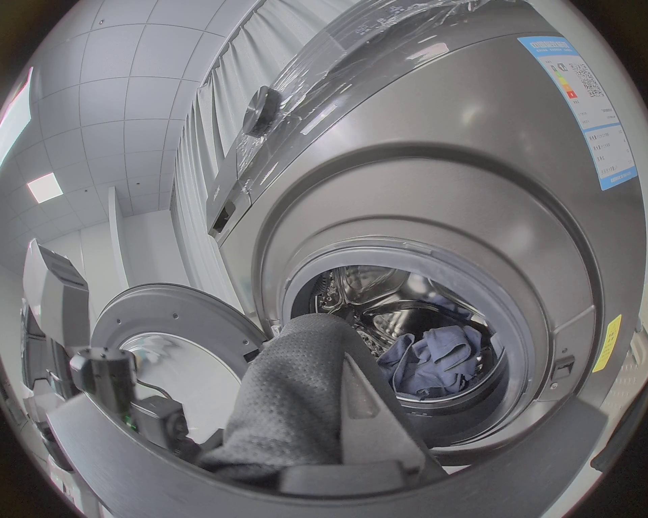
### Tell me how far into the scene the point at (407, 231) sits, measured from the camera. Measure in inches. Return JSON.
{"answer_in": 4.9}

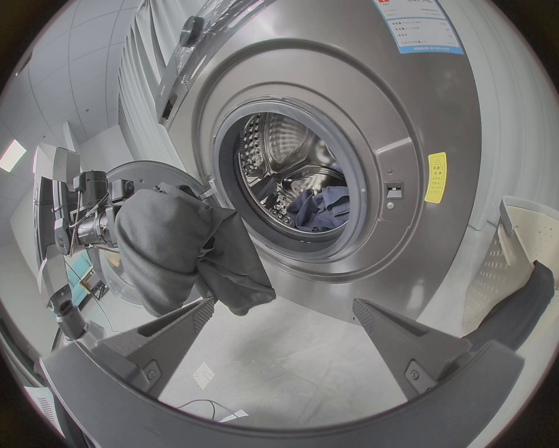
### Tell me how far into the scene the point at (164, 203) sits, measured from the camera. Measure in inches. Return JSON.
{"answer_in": 5.1}

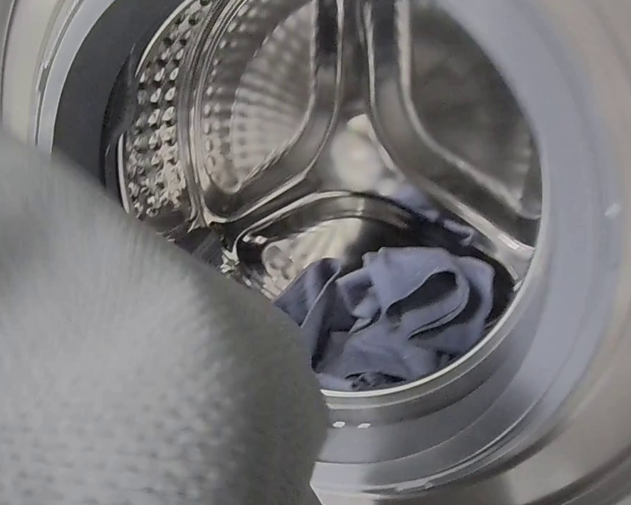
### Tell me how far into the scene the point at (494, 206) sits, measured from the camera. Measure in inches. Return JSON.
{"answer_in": 16.1}

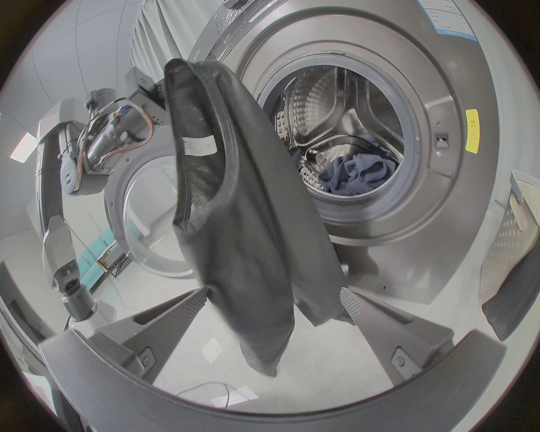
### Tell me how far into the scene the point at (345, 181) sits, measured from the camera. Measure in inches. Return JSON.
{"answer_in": 16.2}

